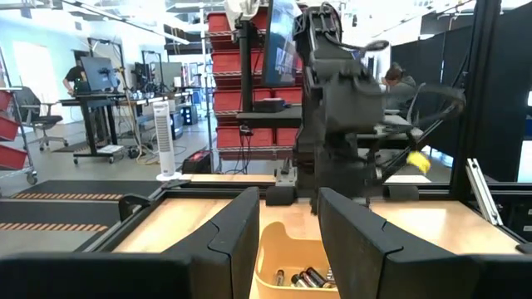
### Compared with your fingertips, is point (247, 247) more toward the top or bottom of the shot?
Point (247, 247) is nearer the bottom of the shot than the fingertips.

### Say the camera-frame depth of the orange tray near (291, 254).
I'd say 41.2 cm.

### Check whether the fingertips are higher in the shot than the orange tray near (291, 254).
Yes.

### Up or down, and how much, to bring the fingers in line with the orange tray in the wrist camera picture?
Should be 23.3 cm down.

